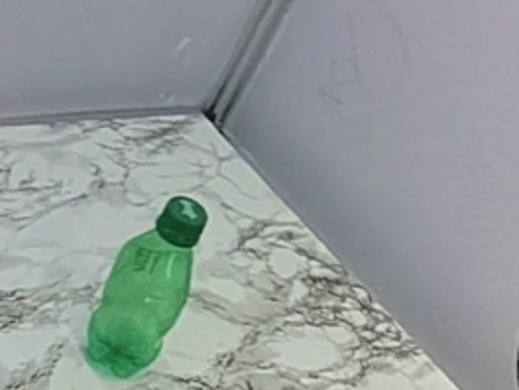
**Would turning the camera left swing it away from or toward the green bottle at pixel (150, 280)?**
Toward

**Suppose the image is mirrored so that its top and bottom trade places. Is the green bottle at pixel (150, 280) then on the left or right side?**
Left

